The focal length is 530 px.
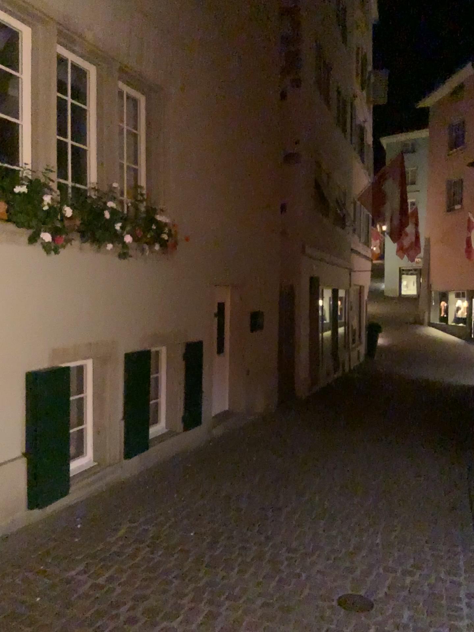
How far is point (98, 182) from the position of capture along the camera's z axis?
15.7ft

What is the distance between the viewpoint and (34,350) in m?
4.02

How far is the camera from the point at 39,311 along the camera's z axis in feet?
13.2

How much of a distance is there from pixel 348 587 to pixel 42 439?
7.79 ft

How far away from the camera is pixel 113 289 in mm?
4863

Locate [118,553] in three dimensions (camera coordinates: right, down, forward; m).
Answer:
(-0.77, 1.60, 3.48)

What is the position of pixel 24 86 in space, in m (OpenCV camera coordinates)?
(-1.54, -1.62, 3.86)

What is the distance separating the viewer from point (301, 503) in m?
4.45

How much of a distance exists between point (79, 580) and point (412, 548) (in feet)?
7.33

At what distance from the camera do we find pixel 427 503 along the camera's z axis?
4.55 metres

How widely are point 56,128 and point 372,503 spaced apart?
406 centimetres

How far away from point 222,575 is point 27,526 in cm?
155

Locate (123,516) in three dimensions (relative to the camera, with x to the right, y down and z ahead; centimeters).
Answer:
(-87, 160, 410)

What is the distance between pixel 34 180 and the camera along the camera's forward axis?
3754mm

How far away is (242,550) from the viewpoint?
3549 mm

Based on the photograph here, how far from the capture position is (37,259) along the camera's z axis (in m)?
3.95
